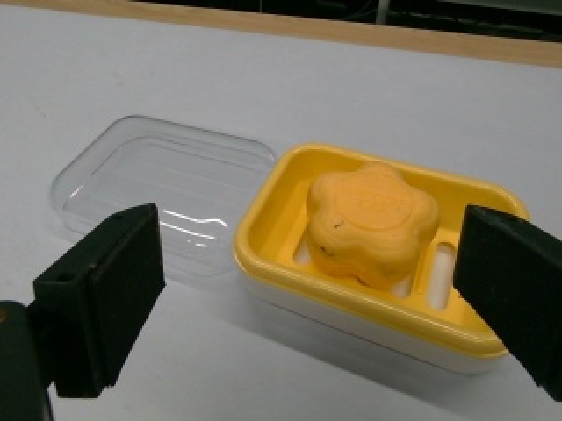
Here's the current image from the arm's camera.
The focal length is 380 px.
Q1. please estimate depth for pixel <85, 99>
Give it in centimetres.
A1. 33.0 centimetres.

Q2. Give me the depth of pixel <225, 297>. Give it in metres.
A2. 0.201 metres.

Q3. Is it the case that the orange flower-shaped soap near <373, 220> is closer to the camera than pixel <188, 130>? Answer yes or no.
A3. Yes.

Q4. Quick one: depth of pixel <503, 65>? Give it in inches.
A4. 13.2 inches.

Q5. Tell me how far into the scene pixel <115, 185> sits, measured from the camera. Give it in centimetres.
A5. 25.8 centimetres.

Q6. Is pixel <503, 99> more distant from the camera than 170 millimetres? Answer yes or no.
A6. Yes.

